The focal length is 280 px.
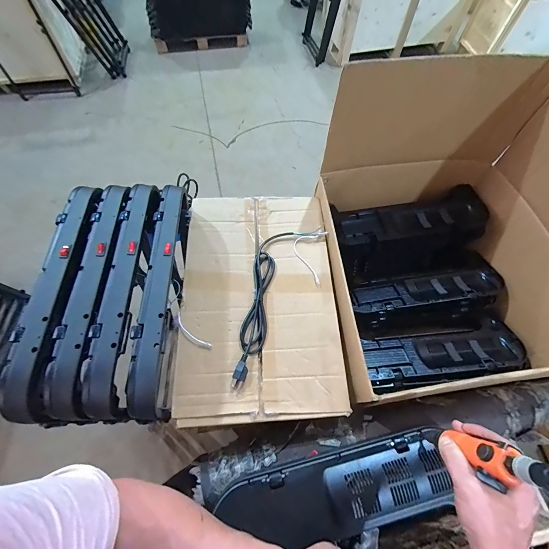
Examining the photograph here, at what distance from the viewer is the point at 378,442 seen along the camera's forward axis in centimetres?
50.9

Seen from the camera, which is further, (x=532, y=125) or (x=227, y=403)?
(x=532, y=125)

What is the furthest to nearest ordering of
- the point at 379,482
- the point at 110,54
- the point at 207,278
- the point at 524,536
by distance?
the point at 110,54 → the point at 207,278 → the point at 379,482 → the point at 524,536

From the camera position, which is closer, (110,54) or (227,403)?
(227,403)

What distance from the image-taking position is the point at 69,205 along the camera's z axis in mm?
561

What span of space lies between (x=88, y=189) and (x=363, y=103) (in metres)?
0.615

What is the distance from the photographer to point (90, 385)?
0.418 metres

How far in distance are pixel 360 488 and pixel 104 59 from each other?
2857 millimetres

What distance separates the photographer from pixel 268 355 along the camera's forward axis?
57.8 centimetres

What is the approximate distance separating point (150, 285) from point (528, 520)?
23.31 inches

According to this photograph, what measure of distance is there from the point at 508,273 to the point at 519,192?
22.5 centimetres

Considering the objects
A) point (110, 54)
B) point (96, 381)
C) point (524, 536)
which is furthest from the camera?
point (110, 54)

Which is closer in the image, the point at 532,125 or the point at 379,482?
the point at 379,482

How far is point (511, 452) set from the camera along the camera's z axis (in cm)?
31.6

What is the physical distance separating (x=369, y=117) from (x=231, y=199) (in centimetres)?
37.5

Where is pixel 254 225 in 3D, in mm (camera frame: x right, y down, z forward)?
(-51, -126, 713)

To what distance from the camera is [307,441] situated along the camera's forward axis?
0.549 meters

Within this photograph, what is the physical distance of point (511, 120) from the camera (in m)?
0.671

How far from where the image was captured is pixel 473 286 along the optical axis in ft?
2.529

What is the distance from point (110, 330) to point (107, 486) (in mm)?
219

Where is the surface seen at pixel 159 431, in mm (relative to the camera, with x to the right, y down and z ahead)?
(-533, 727, 1271)

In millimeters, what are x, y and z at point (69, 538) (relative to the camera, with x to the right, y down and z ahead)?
(-184, 236, 247)

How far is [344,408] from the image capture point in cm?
52.0
